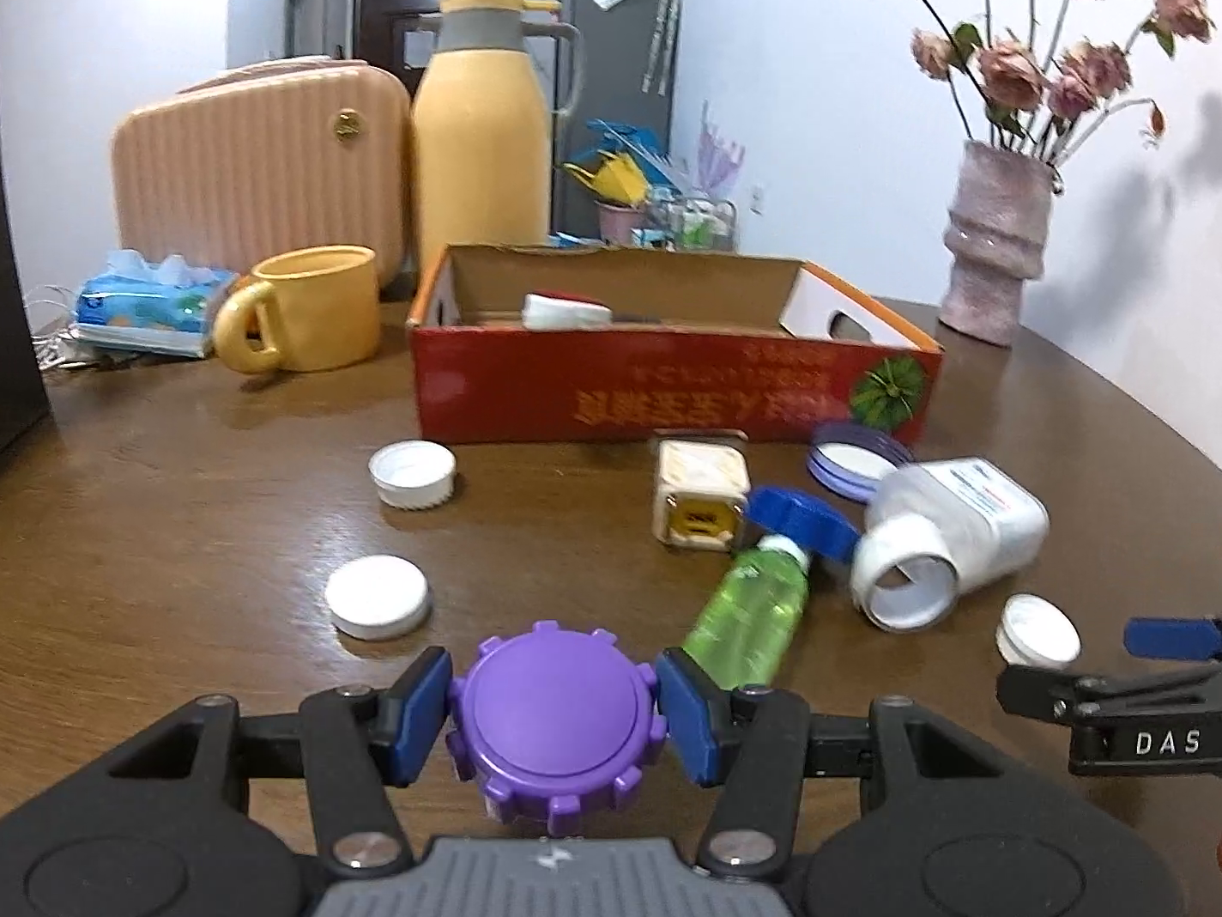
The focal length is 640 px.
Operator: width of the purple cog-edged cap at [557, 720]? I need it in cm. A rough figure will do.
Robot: 4 cm
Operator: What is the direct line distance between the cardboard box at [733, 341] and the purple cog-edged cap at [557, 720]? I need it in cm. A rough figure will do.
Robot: 26 cm
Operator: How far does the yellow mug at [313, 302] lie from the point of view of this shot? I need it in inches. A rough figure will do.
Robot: 17 in
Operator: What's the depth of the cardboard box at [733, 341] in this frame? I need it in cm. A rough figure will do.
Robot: 33 cm
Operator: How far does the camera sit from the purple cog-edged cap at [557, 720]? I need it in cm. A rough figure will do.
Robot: 13 cm
